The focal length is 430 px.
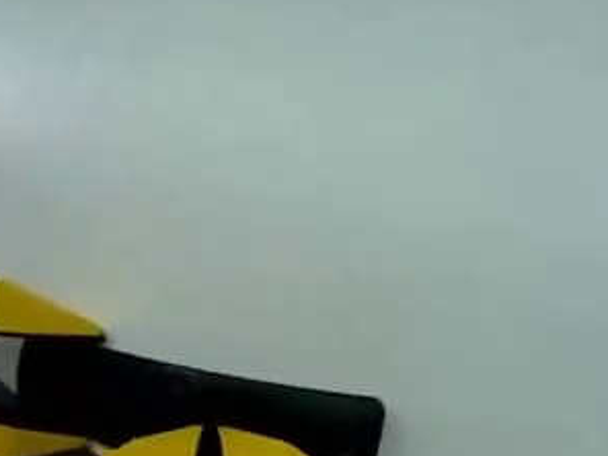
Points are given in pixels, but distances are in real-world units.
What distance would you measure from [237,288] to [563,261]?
0.387 ft

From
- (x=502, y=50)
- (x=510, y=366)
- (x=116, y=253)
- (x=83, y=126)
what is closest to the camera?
(x=510, y=366)

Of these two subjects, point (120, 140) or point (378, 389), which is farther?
point (120, 140)

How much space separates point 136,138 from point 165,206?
0.042 metres

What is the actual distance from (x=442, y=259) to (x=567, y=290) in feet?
0.152

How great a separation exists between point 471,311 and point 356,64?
0.103 meters

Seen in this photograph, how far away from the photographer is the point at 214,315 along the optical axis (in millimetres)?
158

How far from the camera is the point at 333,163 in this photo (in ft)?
0.524

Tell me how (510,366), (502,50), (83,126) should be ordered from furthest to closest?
(83,126), (502,50), (510,366)

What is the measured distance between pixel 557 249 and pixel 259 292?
0.107 m

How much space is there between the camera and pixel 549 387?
118 millimetres

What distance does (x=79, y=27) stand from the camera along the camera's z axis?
0.237m

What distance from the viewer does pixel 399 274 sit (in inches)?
5.64

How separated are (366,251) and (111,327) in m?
0.111

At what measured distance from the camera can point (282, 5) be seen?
18.7cm

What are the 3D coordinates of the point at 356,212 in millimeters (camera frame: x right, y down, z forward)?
(19, -5, 153)

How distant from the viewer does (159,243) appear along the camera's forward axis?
17.4cm

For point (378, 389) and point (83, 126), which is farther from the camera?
point (83, 126)

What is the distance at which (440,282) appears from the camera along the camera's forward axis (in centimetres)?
13.8

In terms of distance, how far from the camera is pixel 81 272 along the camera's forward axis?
7.19 inches

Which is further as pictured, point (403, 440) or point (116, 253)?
point (116, 253)

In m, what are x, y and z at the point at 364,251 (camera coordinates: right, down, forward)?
(0.021, 0.008, 0.149)

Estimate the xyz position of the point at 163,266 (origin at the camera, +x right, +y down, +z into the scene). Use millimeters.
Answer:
(-57, 16, 171)
